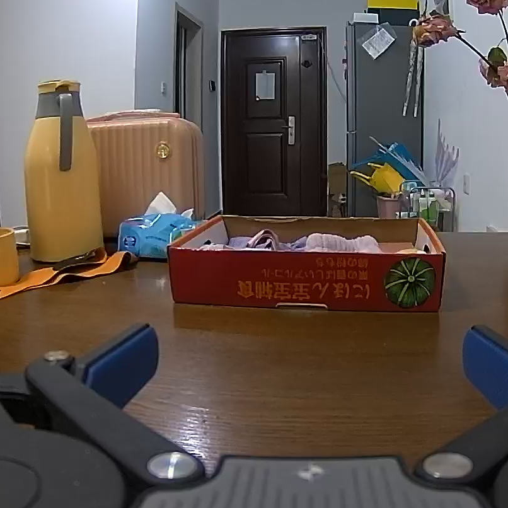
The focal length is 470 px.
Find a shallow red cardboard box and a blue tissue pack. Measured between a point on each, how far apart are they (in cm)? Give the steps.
Shallow red cardboard box: pixel (305, 283), depth ≈ 53.2 cm
Blue tissue pack: pixel (154, 233), depth ≈ 74.3 cm
Gap in the image plane ≈ 25.7 cm
Depth gap = 74.3 − 53.2 = 21.1 cm
Total distance = √(gap in the image plane² + depth gap²) = √(25.7² + 21.1²) = 33.3 cm
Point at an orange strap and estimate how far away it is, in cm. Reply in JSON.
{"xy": [60, 274], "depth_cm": 62.7}
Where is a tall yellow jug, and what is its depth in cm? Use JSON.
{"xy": [63, 176], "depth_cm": 69.8}
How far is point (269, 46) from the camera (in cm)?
498.6
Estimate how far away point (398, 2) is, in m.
3.294
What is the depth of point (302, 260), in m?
0.527
